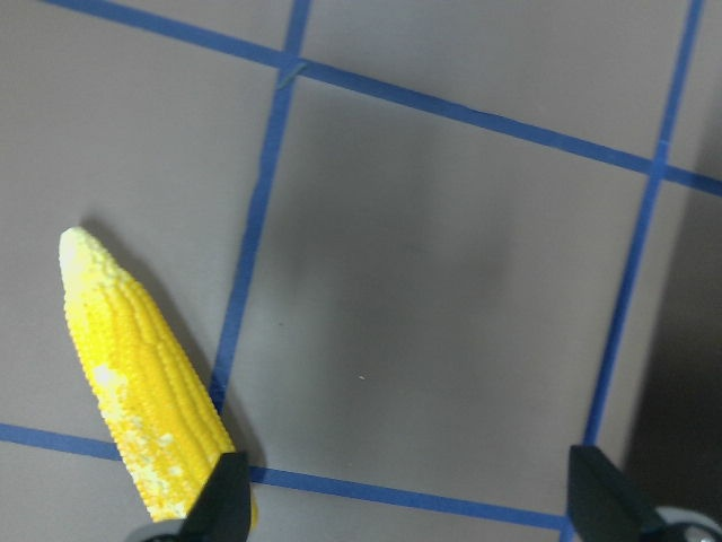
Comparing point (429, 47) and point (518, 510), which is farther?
point (518, 510)

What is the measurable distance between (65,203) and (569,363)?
1.040ft

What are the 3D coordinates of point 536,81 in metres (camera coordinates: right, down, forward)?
(0.106, -0.118, 0.323)

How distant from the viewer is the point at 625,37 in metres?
0.33

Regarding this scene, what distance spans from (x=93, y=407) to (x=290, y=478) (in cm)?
12.2

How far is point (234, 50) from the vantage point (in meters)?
0.29

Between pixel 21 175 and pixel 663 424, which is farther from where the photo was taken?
pixel 663 424

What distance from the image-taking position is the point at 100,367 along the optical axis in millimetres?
256

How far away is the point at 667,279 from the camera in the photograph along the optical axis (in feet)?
1.14

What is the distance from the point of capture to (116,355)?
0.843 ft

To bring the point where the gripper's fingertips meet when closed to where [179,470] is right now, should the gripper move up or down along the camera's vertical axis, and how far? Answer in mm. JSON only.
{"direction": "down", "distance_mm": 42}

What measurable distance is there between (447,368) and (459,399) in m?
0.02

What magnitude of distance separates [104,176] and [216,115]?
70 mm

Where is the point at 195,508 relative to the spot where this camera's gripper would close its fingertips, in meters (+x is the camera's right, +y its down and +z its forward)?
(-0.050, -0.005, -0.044)

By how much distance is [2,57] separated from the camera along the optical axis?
27.5cm

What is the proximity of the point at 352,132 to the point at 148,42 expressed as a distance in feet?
0.40

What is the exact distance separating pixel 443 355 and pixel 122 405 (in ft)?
0.60

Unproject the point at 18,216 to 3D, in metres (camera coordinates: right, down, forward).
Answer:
(-0.188, -0.031, 0.284)

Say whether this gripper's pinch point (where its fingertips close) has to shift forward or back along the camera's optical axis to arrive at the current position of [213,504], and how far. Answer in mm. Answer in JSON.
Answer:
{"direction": "back", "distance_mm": 43}

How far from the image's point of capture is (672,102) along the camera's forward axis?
33.8 cm

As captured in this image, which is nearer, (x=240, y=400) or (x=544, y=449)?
(x=240, y=400)

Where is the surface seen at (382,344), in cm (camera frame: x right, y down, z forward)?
(1.2, 4.4, 32.2)

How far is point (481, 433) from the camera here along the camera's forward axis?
335mm

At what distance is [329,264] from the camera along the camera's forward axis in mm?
313

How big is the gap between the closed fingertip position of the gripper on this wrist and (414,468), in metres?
0.18
